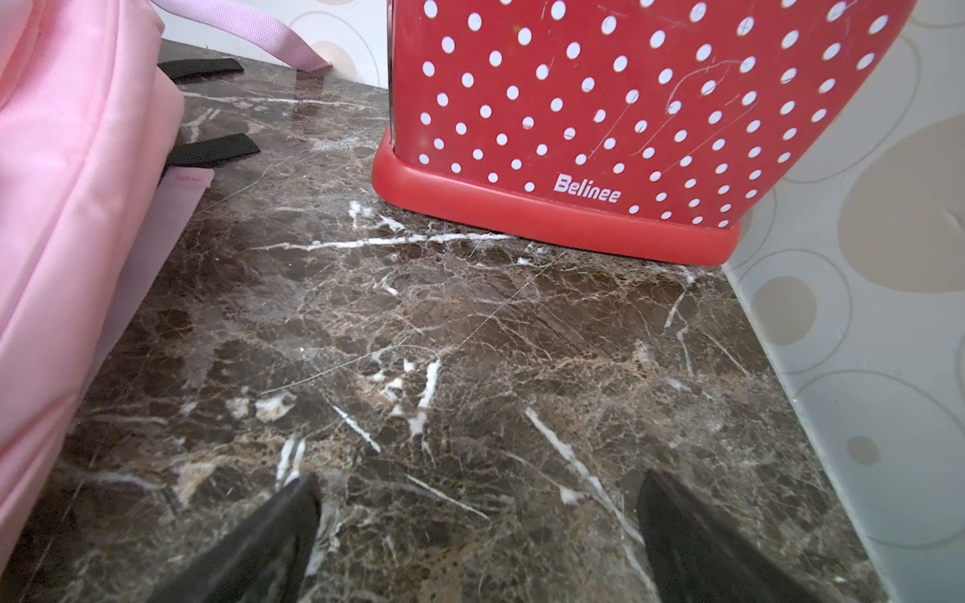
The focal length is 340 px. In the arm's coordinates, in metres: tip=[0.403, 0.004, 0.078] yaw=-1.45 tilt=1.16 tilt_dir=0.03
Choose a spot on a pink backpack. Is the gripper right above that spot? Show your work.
Pink backpack: pixel (92, 107)
Where the gripper would land: (450, 528)
Gap right in the image ≈ -0.167 m
Gap up in the image ≈ 0.123 m
Image right, in the arm's axes = (cos(yaw), sin(yaw)) = (cos(-1.45), sin(-1.45)) = (0.121, -0.993)
Image up, in the arm's axes = (-sin(yaw), cos(yaw)) = (0.993, 0.121)
Move = gap right * image right + gap up * image up = -0.167 * (0.121, -0.993) + 0.123 * (0.993, 0.121) = (0.102, 0.181) m
Target = tip + move = (0.403, 0.004) + (0.102, 0.181) = (0.505, 0.185) m
Length of the move = sqrt(0.102^2 + 0.181^2) = 0.208 m
Lined up (within 0.02 m)? 0.208 >= 0.02, so no
